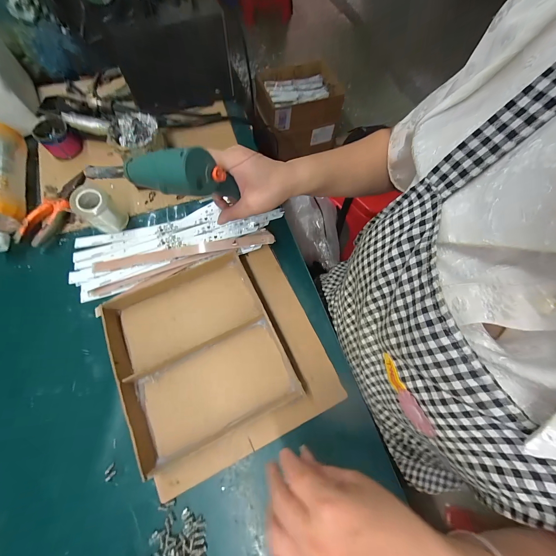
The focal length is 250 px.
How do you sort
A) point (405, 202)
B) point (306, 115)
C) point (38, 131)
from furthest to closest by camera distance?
point (306, 115), point (38, 131), point (405, 202)

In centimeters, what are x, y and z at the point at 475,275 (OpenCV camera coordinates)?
(13.9, -0.1, 17.7)

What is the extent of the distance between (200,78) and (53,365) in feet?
1.756

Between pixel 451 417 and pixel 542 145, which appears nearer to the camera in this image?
pixel 542 145

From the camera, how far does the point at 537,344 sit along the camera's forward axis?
0.513 feet

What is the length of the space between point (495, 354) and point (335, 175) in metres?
0.280

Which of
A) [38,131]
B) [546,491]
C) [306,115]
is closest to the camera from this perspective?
[546,491]

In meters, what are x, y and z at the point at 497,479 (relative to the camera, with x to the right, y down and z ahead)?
(0.151, 0.138, 0.172)

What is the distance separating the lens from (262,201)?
1.006 feet

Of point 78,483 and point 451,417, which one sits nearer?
point 451,417

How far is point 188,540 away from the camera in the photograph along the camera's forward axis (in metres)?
0.283

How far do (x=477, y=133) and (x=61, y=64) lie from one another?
0.756m

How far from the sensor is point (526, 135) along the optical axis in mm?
169

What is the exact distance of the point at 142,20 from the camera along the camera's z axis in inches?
14.72

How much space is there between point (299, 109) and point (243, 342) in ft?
3.644

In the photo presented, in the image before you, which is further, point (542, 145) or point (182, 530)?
point (182, 530)

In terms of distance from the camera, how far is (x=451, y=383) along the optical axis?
17.7 centimetres

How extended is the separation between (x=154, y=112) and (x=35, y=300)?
0.374 metres

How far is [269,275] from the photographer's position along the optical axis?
396 mm

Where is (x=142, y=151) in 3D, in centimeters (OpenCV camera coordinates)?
(-21.8, -20.3, 40.4)

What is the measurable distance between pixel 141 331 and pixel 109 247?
0.155 metres

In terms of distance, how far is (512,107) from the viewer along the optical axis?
6.86 inches

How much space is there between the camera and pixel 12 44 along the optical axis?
47.4 cm
